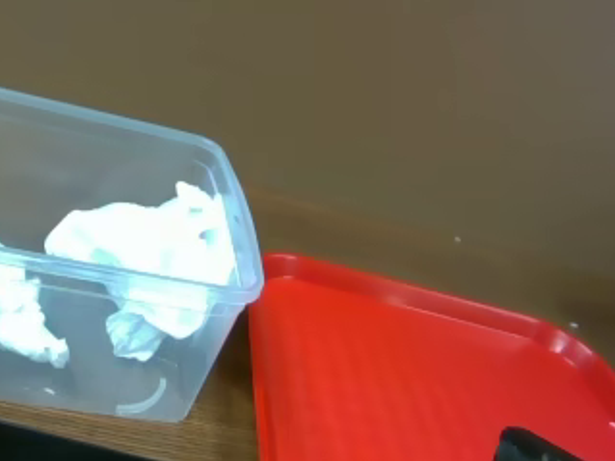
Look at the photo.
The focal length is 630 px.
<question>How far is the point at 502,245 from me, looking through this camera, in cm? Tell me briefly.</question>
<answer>The depth is 72.8 centimetres.</answer>
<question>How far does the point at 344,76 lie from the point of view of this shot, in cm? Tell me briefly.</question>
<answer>It's roughly 60.1 centimetres from the lens.</answer>
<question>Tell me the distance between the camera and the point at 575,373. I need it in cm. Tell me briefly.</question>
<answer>About 53.7 centimetres from the camera.</answer>
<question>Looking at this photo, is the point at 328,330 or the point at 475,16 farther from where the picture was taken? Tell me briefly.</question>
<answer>the point at 475,16</answer>
